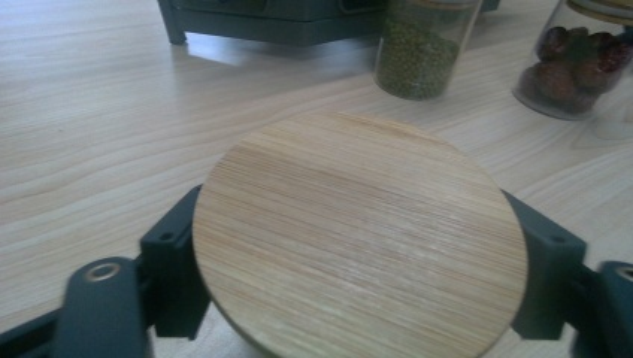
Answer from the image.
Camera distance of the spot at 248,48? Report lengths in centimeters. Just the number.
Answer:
31.1
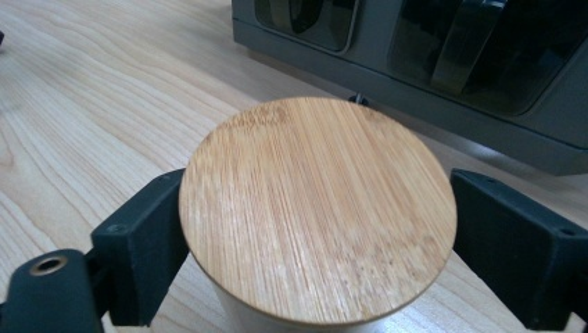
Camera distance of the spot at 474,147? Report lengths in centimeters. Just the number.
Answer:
21.1
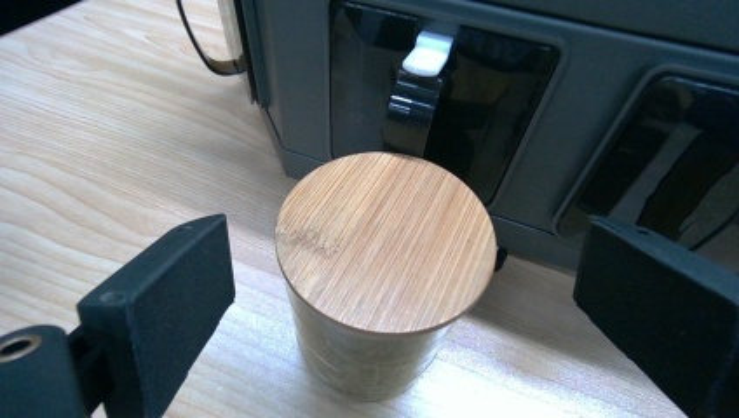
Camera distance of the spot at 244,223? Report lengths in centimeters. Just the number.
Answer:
21.9
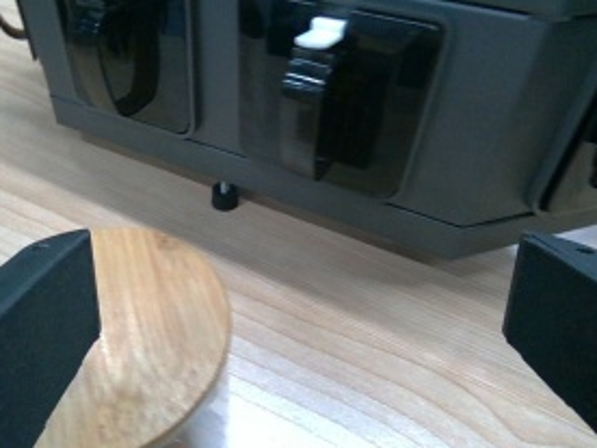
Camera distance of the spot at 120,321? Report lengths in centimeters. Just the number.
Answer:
11.2
